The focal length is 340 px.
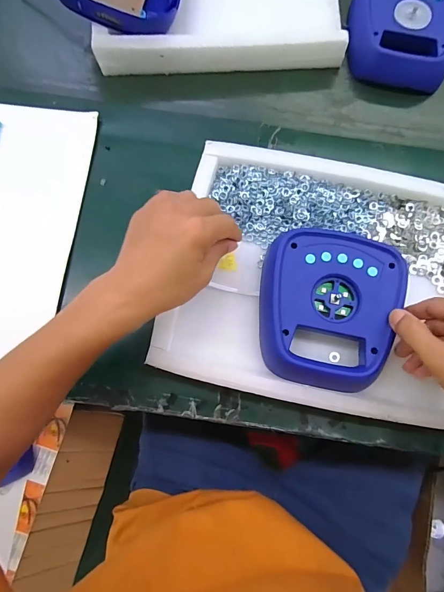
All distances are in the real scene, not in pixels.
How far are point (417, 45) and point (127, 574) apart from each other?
72.7 centimetres

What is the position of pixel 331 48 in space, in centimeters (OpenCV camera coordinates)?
(15.4, -34.7, 49.6)

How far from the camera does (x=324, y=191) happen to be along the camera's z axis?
431 millimetres

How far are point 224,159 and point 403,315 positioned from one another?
283 mm

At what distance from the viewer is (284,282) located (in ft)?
1.236

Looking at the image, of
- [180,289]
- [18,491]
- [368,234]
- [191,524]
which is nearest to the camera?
[180,289]

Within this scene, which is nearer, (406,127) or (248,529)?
(248,529)

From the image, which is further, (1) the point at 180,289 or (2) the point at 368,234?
(2) the point at 368,234

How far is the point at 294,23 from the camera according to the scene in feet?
1.772

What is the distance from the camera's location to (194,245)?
31.8 centimetres

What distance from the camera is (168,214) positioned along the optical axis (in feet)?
1.056

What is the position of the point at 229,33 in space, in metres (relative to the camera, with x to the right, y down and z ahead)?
(0.011, -0.383, 0.524)

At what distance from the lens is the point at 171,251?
31.4cm

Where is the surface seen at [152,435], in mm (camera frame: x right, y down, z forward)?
(-111, 224, 541)

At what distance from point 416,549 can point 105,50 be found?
0.941 m

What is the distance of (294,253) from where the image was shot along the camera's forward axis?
0.386m

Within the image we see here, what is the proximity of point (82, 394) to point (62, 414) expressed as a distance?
439 millimetres

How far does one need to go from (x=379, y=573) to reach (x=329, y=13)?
0.839m

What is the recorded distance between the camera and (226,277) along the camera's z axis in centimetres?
41.8

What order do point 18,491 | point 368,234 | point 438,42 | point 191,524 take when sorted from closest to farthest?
1. point 191,524
2. point 368,234
3. point 438,42
4. point 18,491

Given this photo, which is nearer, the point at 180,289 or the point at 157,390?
the point at 180,289

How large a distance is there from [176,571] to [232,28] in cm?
69.6

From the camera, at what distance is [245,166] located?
1.446 feet
